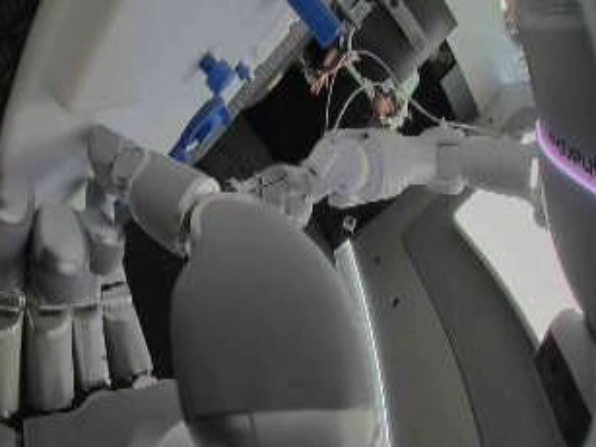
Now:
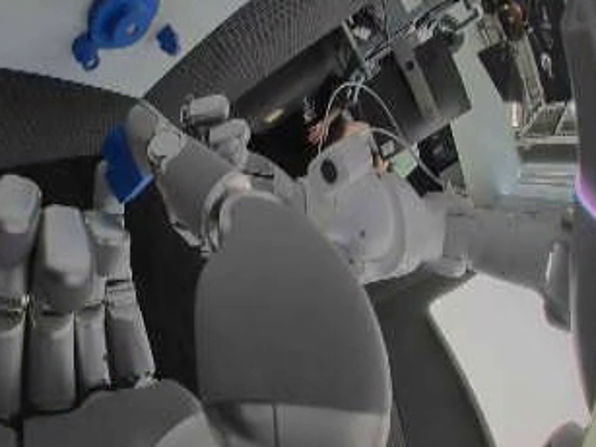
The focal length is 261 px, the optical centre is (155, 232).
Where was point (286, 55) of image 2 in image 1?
[288, 51]
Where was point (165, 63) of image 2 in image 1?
hidden
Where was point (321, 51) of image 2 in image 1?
hidden
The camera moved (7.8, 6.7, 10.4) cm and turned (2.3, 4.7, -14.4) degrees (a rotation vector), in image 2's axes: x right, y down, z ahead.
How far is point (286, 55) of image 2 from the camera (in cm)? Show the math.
Same point in image 1: (288, 51)
Lens distortion: too large to triangulate
Depth ≈ 52.0 cm
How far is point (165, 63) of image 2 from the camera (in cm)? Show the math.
Same point in image 1: hidden, so can't triangulate
Depth ≈ 30.9 cm
